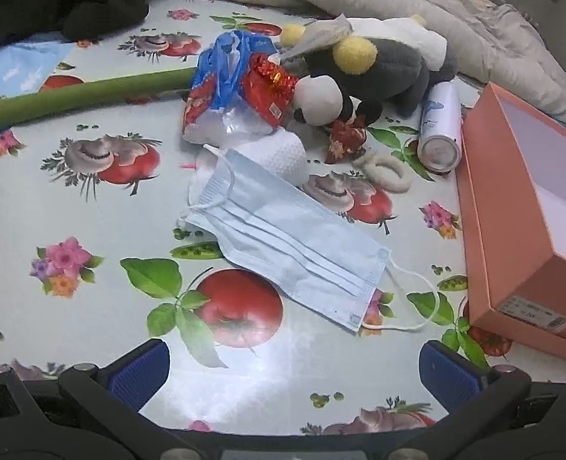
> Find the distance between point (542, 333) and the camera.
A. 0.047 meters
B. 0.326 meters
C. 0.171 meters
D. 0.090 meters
B
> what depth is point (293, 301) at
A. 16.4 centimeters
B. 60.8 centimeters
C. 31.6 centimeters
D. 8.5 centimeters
C
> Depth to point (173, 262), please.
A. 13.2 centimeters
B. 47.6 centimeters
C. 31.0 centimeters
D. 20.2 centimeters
C
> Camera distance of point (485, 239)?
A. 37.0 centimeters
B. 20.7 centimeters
A
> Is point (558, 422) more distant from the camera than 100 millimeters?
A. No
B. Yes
A
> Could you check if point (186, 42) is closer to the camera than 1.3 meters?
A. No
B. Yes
B
